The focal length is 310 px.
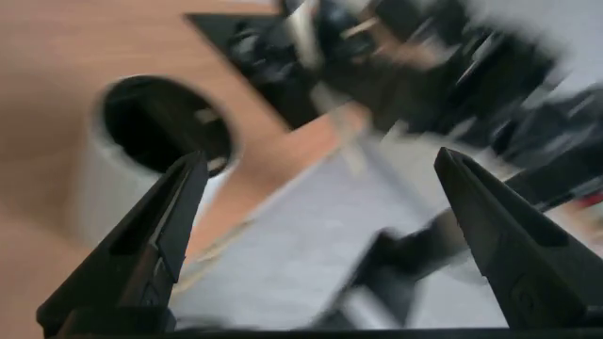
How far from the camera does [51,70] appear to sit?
49.0cm

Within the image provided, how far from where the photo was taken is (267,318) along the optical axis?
1.356 metres

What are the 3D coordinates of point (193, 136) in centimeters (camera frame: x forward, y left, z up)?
(31.8, 11.2, 3.9)

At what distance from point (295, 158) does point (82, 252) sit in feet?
1.548

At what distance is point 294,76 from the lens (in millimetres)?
973

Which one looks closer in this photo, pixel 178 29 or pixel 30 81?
pixel 30 81

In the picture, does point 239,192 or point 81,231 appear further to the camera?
point 239,192

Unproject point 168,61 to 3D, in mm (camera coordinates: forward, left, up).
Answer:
(675, 297, 248)

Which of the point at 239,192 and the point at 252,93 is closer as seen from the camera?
the point at 239,192

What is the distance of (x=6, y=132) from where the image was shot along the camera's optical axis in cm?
39.9

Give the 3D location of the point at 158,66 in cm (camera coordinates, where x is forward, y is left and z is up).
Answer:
(64.6, 30.4, 22.8)

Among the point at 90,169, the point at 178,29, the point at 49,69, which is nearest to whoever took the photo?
the point at 90,169

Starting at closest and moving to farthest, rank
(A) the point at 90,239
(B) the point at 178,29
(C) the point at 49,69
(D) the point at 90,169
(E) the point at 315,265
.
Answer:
(D) the point at 90,169 → (A) the point at 90,239 → (C) the point at 49,69 → (B) the point at 178,29 → (E) the point at 315,265

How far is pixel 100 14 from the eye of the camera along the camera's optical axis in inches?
25.03

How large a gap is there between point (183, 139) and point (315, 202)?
5.245 ft

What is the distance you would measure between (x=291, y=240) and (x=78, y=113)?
4.262ft

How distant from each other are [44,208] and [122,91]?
0.678 feet

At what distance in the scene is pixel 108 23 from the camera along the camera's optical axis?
636 mm

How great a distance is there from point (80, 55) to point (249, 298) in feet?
3.684

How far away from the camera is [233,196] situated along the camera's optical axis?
22.21 inches

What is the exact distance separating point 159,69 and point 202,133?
1.352ft

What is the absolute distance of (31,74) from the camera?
466 mm

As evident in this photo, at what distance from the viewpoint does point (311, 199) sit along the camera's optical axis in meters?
1.871
